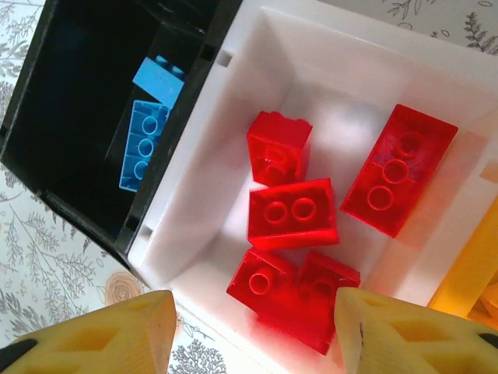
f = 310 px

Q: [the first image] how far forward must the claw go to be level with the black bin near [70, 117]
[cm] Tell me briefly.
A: 13.8cm.
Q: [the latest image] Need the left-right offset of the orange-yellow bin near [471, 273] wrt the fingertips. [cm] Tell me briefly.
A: Around 7.2cm right.
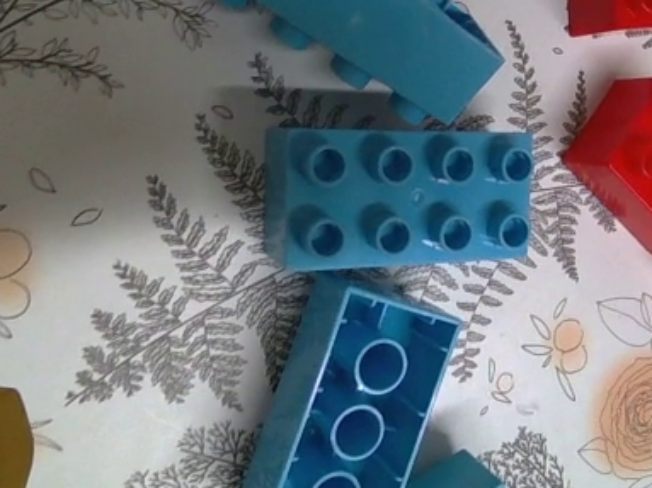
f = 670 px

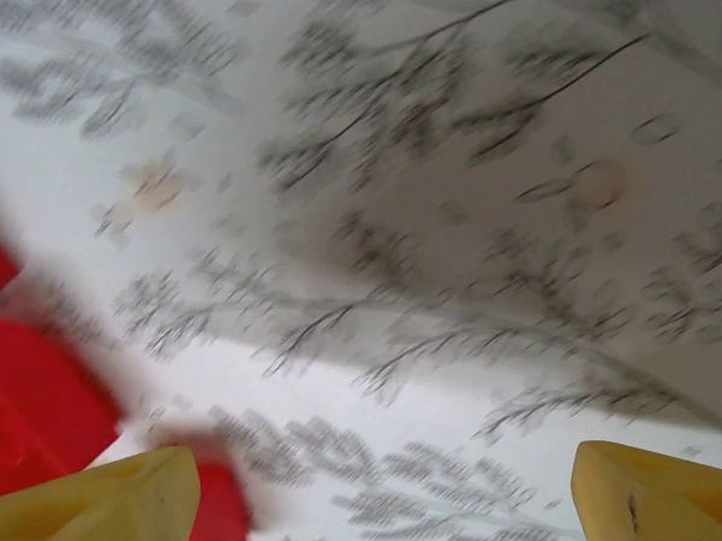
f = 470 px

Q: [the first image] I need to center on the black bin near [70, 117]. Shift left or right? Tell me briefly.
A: Should be left.
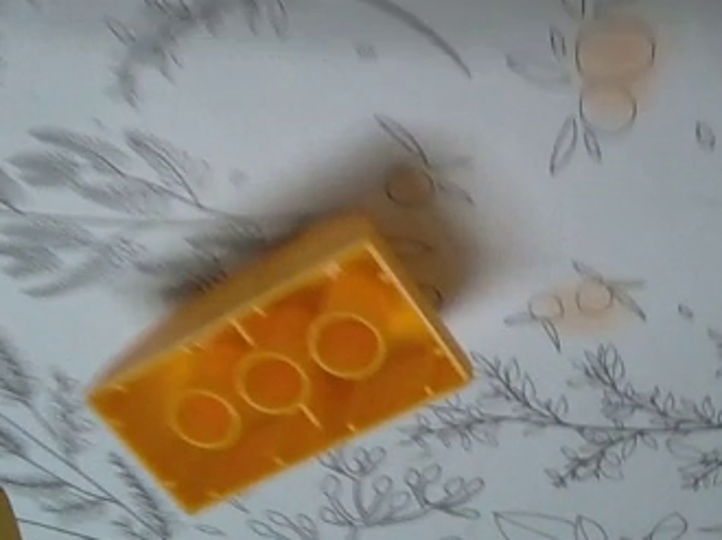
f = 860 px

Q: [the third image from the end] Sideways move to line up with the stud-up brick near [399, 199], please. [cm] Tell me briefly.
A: Looks like 1.4cm right.
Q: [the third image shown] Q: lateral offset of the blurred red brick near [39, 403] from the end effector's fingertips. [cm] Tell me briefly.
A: Close to 8.6cm left.
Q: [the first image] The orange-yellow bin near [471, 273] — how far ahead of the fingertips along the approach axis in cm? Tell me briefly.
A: 0.9cm along the approach axis.
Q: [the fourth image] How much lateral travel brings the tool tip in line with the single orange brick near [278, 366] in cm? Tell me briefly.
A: For the single orange brick near [278, 366]: 2.3cm left.
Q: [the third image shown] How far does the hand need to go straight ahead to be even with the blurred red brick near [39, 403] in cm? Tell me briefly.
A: Something like 2.4cm.
